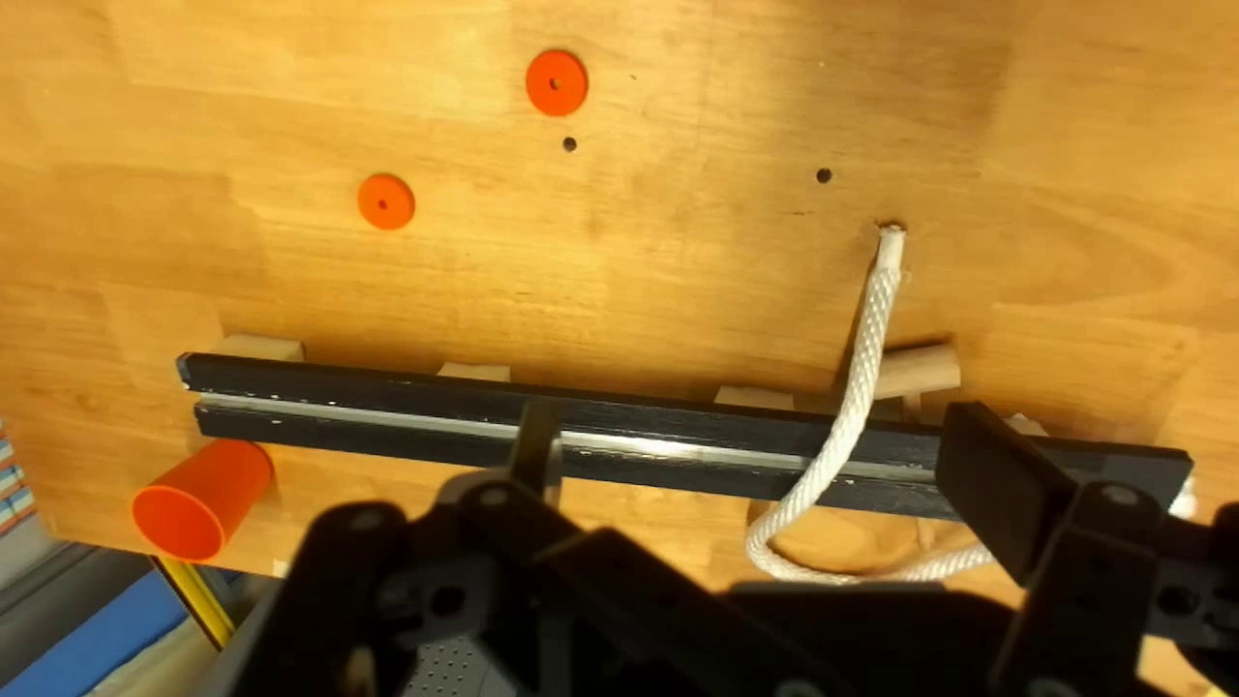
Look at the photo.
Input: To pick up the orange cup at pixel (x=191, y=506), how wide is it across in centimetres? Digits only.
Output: 7.0
